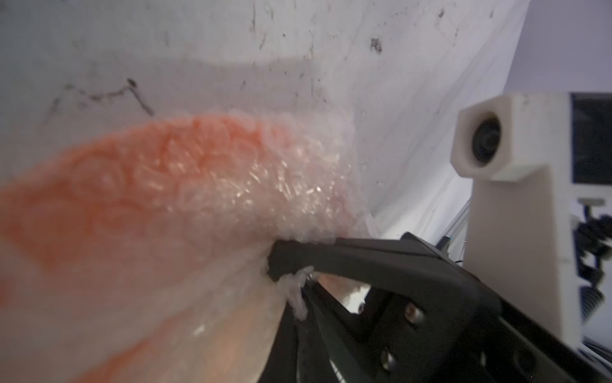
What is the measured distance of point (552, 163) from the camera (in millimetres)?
80

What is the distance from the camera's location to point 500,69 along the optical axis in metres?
0.332

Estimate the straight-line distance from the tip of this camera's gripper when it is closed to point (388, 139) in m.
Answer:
0.128

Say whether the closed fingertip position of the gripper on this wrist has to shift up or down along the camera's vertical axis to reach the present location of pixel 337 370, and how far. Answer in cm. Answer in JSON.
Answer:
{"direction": "down", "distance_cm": 3.3}

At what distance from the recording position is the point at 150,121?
6.8cm

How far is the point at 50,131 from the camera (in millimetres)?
55

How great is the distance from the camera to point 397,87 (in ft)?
0.506

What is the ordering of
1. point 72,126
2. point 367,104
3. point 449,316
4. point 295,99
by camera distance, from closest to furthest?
1. point 72,126
2. point 449,316
3. point 295,99
4. point 367,104

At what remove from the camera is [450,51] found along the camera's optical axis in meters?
0.194

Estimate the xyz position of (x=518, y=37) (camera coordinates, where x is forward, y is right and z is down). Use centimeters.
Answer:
(35.7, 36.1, -23.6)

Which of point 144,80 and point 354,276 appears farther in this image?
point 354,276

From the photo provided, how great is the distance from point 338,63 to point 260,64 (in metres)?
0.047

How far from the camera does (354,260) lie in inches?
3.63

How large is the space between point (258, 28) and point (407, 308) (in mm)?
120

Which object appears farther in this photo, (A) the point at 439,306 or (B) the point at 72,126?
(A) the point at 439,306

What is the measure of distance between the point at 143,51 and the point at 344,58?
90 millimetres

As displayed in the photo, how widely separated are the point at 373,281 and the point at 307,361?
0.041 metres

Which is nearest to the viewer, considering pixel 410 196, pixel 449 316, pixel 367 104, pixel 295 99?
pixel 449 316

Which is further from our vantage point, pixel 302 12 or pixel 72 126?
pixel 302 12

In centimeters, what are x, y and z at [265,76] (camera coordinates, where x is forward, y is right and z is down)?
(8.8, -1.5, -4.3)

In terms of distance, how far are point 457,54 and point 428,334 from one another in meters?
0.236

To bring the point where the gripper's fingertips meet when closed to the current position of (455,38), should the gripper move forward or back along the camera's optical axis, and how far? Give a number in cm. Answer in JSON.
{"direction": "forward", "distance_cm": 9.9}

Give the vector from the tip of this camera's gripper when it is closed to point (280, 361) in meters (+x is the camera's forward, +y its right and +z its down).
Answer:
(-0.033, -0.007, -0.003)

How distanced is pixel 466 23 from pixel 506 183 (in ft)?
0.627

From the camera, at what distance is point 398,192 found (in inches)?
8.02

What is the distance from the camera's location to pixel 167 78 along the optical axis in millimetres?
68

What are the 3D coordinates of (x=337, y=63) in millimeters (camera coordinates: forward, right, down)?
(111, 18, -60)
